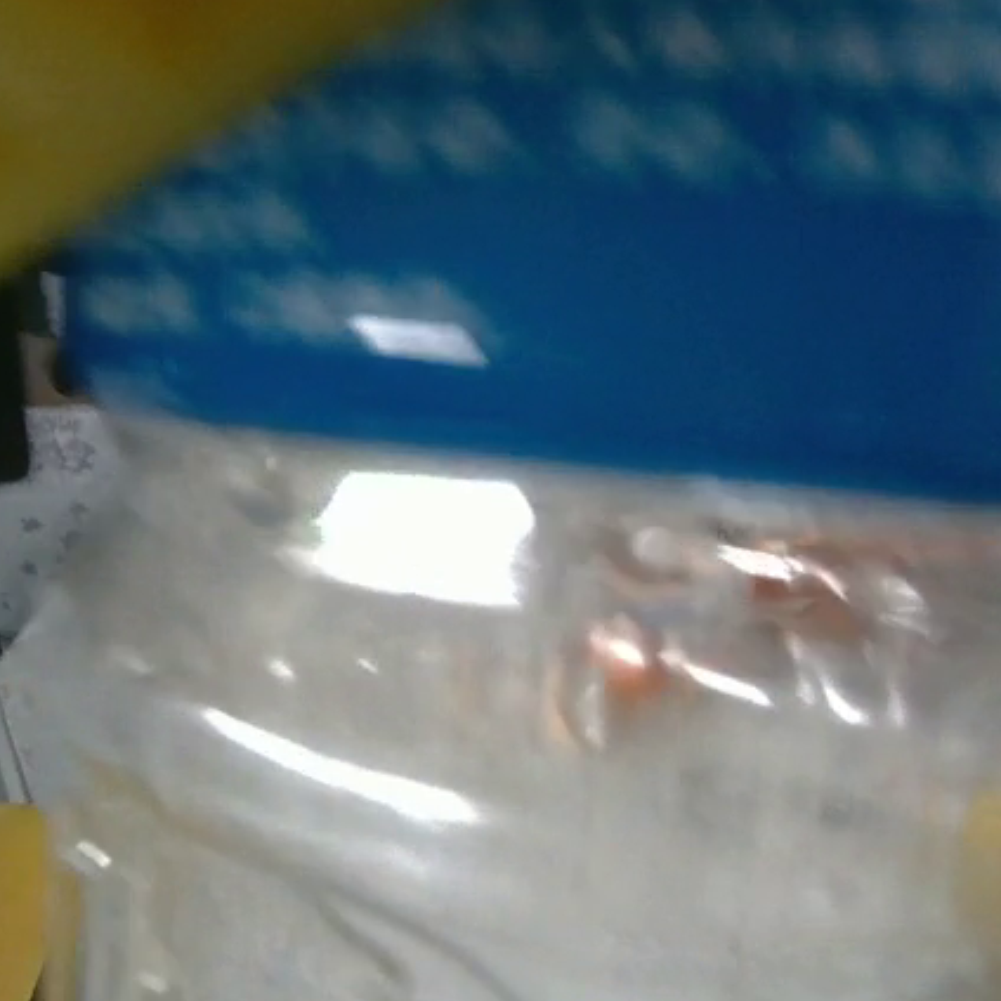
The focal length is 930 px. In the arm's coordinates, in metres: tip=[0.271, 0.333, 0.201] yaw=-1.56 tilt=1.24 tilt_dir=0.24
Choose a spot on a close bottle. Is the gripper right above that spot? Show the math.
Close bottle: pixel (681, 631)
Going straight down, the gripper lands: below the image
Offset right in the image ≈ -0.044 m
Offset up in the image ≈ 0.132 m
Image right, in the arm's axes = (cos(yaw), sin(yaw)) = (cos(-1.56), sin(-1.56)) = (0.011, -1.000)
Image up, in the arm's axes = (-sin(yaw), cos(yaw)) = (1.000, 0.011)
Move = offset right × image right + offset up × image up = -0.044 × (0.011, -1.000) + 0.132 × (1.000, 0.011) = (0.132, 0.045) m
Goal = tip + move = (0.271, 0.333) + (0.132, 0.045) = (0.403, 0.378) m
Length of the move = √(0.132² + 0.045²) = 0.139 m
Lined up (within 0.02 m)? 0.139 ≥ 0.02, so no
